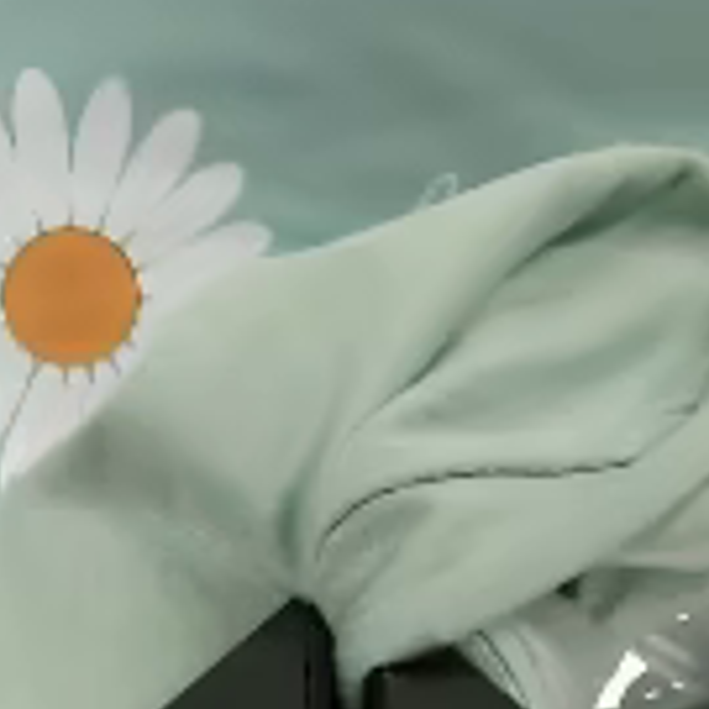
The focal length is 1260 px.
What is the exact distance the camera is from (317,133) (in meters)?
0.37

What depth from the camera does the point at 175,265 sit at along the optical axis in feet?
1.15

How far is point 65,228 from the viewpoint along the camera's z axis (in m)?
0.34

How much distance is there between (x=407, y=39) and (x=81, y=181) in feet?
0.35

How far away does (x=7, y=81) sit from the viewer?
0.33 meters

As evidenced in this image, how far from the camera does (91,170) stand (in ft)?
1.12

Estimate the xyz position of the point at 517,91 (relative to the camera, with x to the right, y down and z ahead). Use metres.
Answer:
(0.051, -0.081, 0.398)

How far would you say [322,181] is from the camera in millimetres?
375

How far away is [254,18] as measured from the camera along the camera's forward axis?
35.8 cm

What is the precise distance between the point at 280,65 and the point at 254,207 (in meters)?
0.04

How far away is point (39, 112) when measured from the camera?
1.095 feet

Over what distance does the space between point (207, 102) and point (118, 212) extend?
0.04 m

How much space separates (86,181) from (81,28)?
0.128 ft

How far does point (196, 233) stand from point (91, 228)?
29 mm

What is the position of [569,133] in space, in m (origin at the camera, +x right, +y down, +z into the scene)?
(0.069, -0.070, 0.408)

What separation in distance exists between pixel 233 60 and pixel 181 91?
1.8 cm

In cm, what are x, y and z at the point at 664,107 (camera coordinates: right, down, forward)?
(10.2, -8.1, 42.1)

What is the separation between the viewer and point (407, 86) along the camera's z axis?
0.38m
